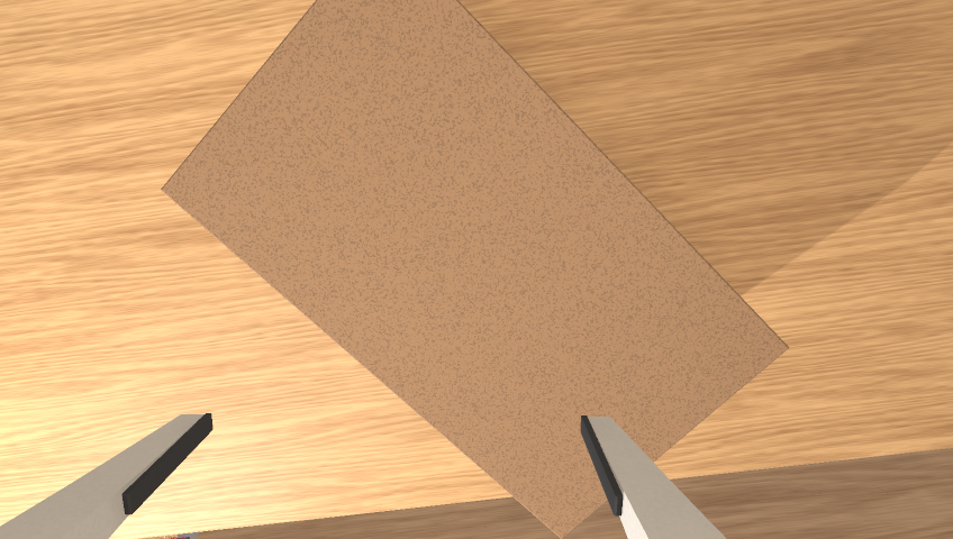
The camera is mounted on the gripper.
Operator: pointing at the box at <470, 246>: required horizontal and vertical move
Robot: Just 19 mm right and 29 mm up.
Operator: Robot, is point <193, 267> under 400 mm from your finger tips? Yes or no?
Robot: yes
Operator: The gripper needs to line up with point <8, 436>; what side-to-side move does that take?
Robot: 304 mm left, approximately.
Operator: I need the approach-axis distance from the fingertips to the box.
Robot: About 99 mm.
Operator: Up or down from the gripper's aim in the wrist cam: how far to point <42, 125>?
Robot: You need 86 mm up.
